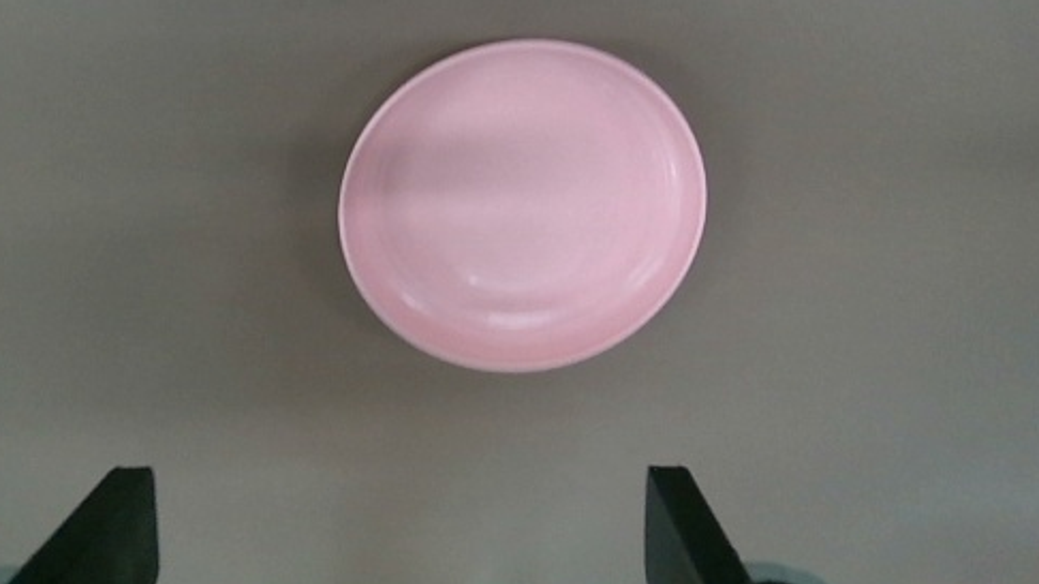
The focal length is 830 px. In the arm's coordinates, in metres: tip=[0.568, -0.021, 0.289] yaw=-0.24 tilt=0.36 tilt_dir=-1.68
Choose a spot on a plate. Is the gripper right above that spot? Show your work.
Plate: pixel (522, 193)
Spot straight below the gripper: (404, 49)
Gap right in the image: about 0.062 m
Gap up in the image: about -0.085 m
Image right, in the arm's axes = (cos(yaw), sin(yaw)) = (cos(-0.24), sin(-0.24)) = (0.971, -0.238)
Image up, in the arm's axes = (-sin(yaw), cos(yaw)) = (0.238, 0.971)
Move = gap right * image right + gap up * image up = 0.062 * (0.971, -0.238) + (-0.085) * (0.238, 0.971) = (0.040, -0.097) m
New position = tip + move = (0.568, -0.021) + (0.040, -0.097) = (0.608, -0.118) m
Distance to move = sqrt(0.040^2 + (-0.097)^2) = 0.105 m
Lined up (within 0.02 m)? 0.105 >= 0.02, so no
